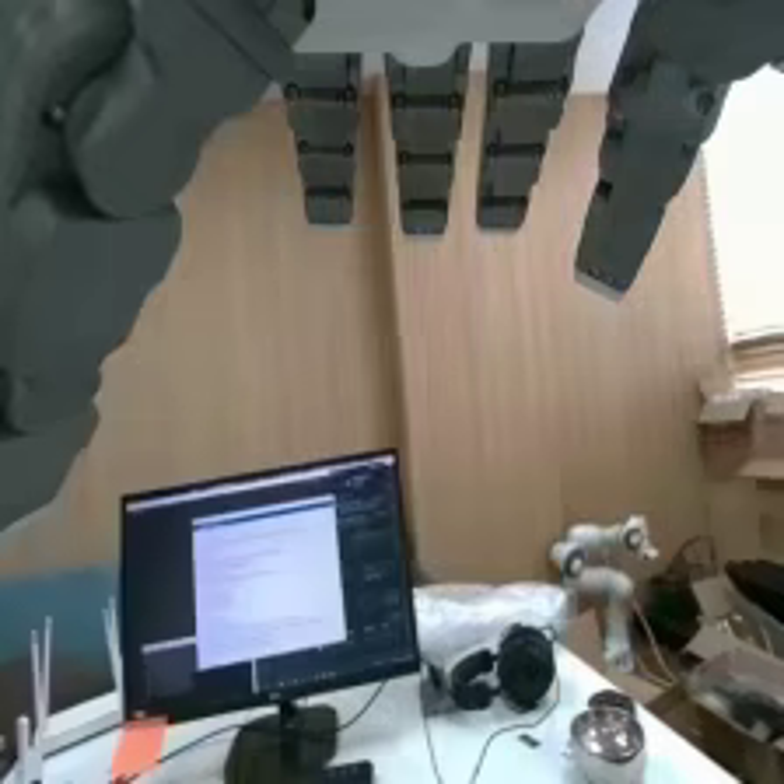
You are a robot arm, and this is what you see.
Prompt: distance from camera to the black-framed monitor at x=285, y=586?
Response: Around 35.9in

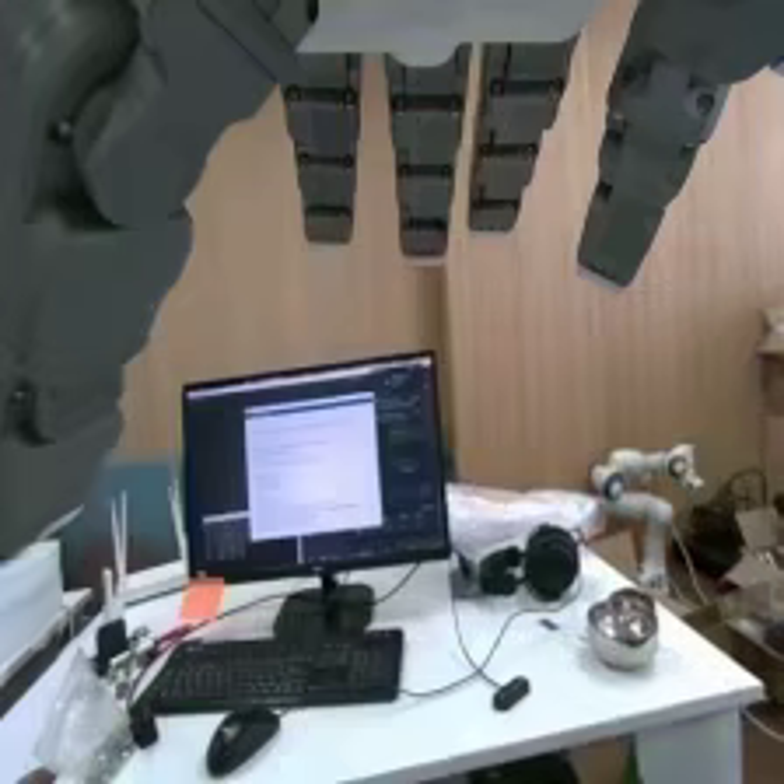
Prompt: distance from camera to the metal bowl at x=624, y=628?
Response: Around 30.7in

